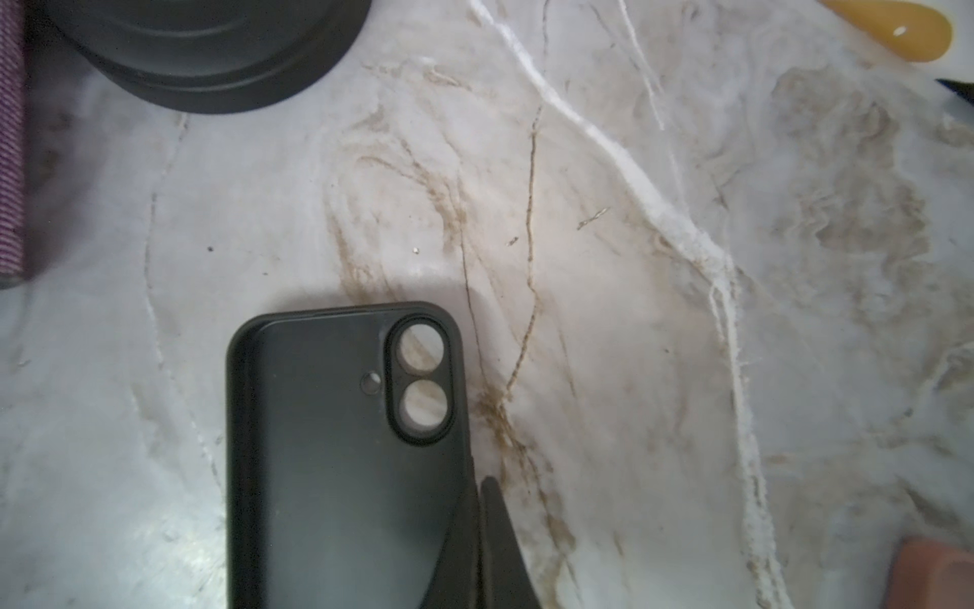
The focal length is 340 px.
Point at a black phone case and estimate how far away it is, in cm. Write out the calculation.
Location: (353, 512)
Edges: (228, 456), (470, 455)
Size in pixels = sqrt((470 - 228)^2 + (456 - 455)^2) = 242 px
Real size: about 7.8 cm
Depth = focal length * real size / size in pixels = 340 * 7.8 / 242 = 11.0 cm
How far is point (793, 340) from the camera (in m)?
0.130
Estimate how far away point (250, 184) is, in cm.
12.2
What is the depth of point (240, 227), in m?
0.120
